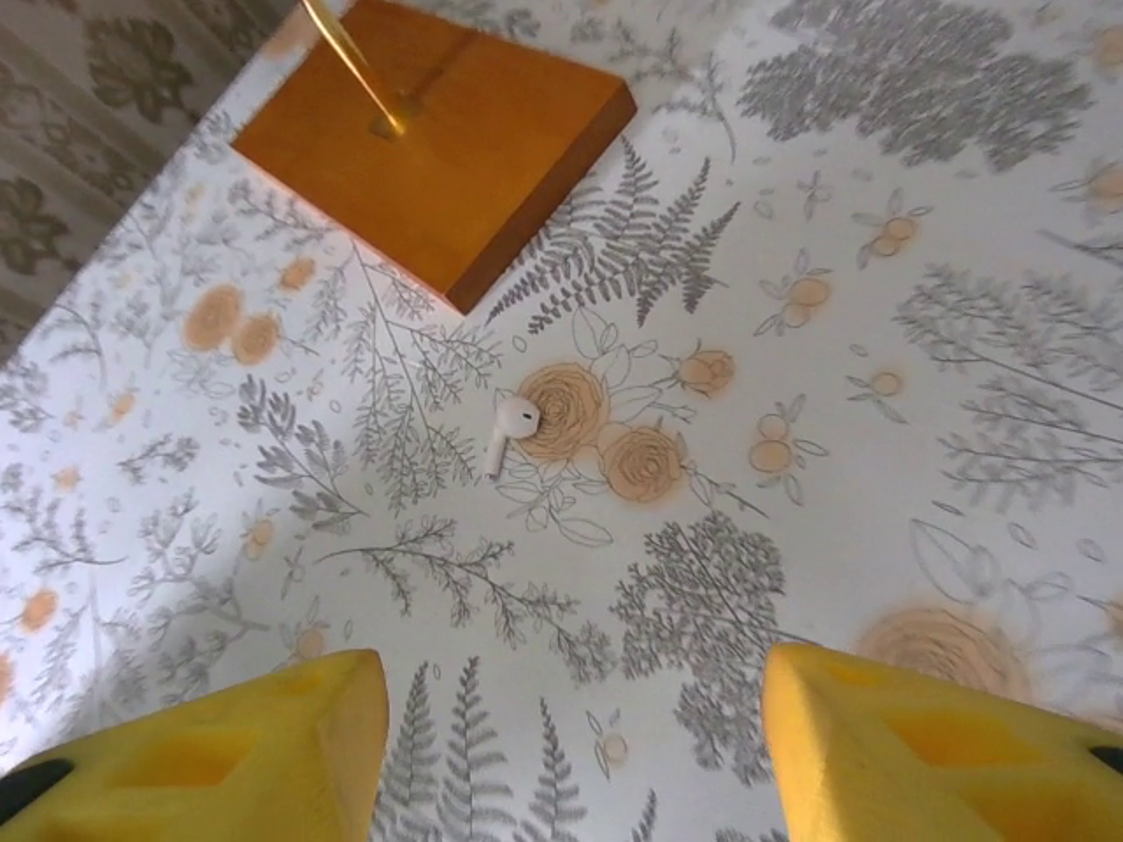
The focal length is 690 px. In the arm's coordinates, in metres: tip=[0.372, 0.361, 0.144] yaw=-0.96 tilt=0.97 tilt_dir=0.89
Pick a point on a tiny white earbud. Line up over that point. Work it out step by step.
Tiny white earbud: at (516, 416)
Going straight down, the gripper lands at: (734, 725)
Error right in the picture ≈ -0.064 m
Error up in the picture ≈ 0.106 m
Picture right, in the arm's axes = (cos(yaw), sin(yaw)) = (cos(-0.96), sin(-0.96)) = (0.574, -0.819)
Picture up, in the arm's axes = (-sin(yaw), cos(yaw)) = (0.819, 0.574)
Move = error right × picture right + error up × picture up = -0.064 × (0.574, -0.819) + 0.106 × (0.819, 0.574) = (0.050, 0.113) m
Goal = tip + move = (0.372, 0.361) + (0.050, 0.113) = (0.422, 0.474) m
Length of the move = √(0.050² + 0.113²) = 0.124 m
Lined up to begin with (within 0.02 m)? 0.124 ≥ 0.02, so no
